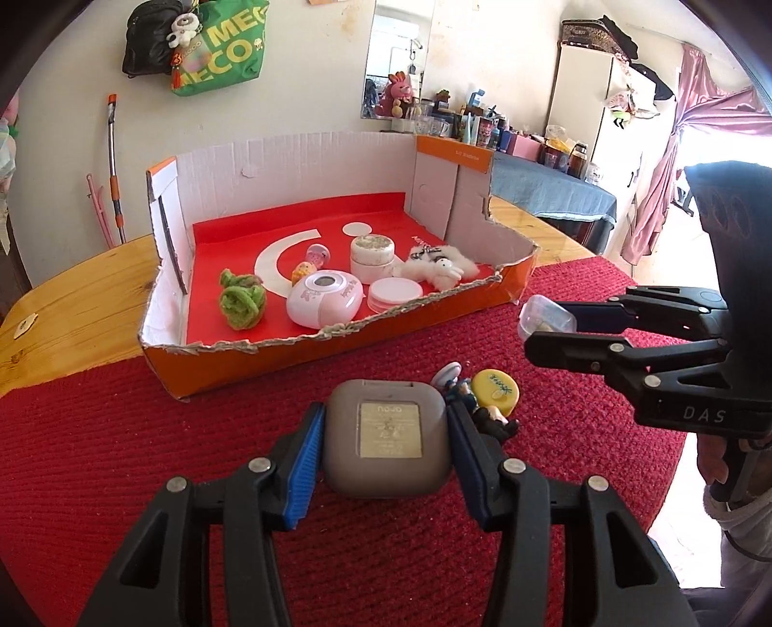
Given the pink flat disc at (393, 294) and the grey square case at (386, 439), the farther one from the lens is the pink flat disc.
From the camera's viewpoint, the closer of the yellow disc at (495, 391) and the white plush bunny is the yellow disc.
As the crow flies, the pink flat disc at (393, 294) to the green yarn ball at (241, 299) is 10.0 cm.
